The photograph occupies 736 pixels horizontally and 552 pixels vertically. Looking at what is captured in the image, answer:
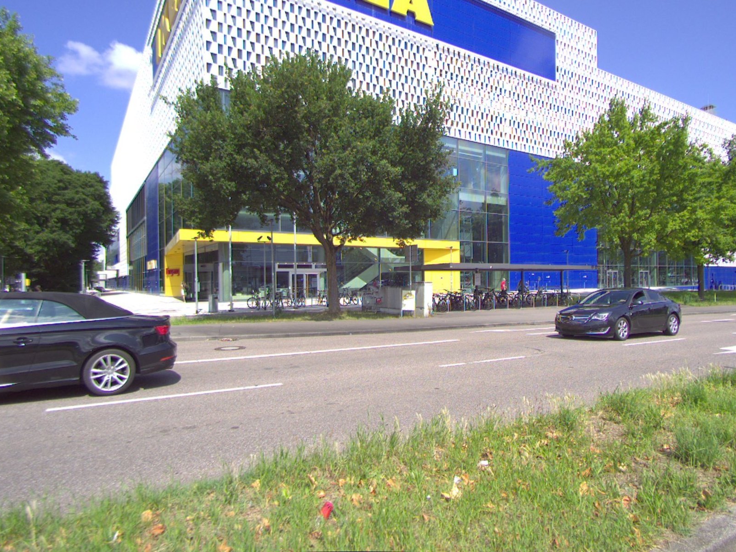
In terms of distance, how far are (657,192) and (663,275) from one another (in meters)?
45.6

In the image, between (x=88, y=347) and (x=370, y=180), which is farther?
(x=370, y=180)

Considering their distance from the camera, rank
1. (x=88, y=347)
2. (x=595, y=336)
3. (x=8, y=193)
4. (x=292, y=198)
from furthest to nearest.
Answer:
(x=8, y=193), (x=292, y=198), (x=595, y=336), (x=88, y=347)

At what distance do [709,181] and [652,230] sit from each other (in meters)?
7.06

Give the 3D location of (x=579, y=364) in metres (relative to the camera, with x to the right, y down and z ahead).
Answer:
(3.50, 1.41, 7.54)

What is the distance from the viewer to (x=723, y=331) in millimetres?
13321

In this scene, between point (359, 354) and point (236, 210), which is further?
point (236, 210)

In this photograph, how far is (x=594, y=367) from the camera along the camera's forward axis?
7.24 metres

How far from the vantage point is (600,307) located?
12.8 m

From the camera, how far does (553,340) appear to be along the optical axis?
11030mm

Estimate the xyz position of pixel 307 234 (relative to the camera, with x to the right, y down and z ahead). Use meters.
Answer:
(-5.01, -3.28, 36.91)

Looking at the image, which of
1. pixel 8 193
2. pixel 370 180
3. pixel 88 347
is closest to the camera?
pixel 88 347

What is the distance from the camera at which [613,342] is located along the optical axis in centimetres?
1053

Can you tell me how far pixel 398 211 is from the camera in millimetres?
18113

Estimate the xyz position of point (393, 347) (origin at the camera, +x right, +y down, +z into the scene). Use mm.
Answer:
(554, 1508, 10024)

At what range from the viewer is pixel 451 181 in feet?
65.4

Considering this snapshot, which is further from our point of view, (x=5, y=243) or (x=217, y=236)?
(x=5, y=243)

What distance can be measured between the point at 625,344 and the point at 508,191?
140 feet

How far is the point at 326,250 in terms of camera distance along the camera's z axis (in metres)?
20.7

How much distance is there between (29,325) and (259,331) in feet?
26.5

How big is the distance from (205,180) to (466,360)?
42.9 ft

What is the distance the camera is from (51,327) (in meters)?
5.72

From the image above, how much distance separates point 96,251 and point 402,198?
65.1m
